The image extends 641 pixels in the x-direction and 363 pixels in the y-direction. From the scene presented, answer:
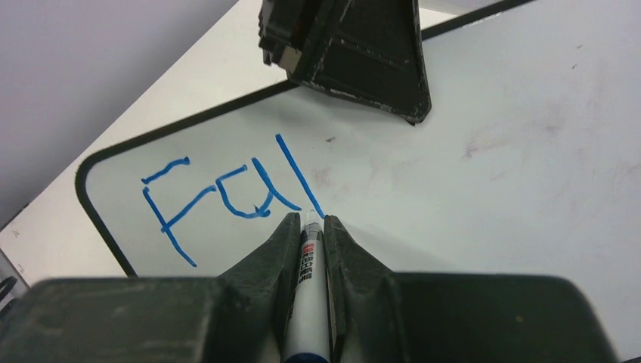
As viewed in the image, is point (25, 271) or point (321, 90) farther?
point (25, 271)

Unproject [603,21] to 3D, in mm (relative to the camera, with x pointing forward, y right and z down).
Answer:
(184, 162, -91)

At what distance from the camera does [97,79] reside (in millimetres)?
576

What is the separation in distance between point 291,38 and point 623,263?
0.299 m

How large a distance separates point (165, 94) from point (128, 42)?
0.117 metres

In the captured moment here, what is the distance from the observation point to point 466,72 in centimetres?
18.9

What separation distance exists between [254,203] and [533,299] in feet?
0.595

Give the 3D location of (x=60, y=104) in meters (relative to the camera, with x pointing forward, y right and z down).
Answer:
(0.545, -0.433, -0.128)

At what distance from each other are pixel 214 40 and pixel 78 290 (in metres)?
0.692

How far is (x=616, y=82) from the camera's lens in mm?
197

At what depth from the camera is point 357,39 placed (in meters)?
0.149

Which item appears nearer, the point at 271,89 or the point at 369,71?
the point at 369,71

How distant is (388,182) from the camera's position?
0.681 ft

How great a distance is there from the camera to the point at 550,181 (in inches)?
8.59

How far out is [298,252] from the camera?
116 millimetres

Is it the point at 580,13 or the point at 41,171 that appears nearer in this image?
the point at 580,13

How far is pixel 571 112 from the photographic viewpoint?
0.663 feet

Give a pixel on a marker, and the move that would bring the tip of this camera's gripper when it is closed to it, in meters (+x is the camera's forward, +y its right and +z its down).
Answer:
(308, 302), offset (-0.065, 0.001, 0.013)
